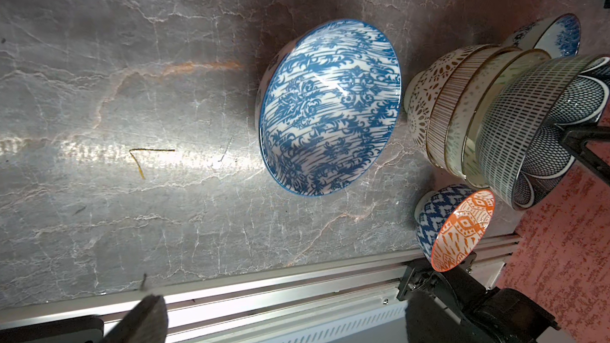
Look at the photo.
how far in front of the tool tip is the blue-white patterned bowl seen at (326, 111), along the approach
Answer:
Around 171 mm.
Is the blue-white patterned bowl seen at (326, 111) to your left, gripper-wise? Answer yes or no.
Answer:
No.
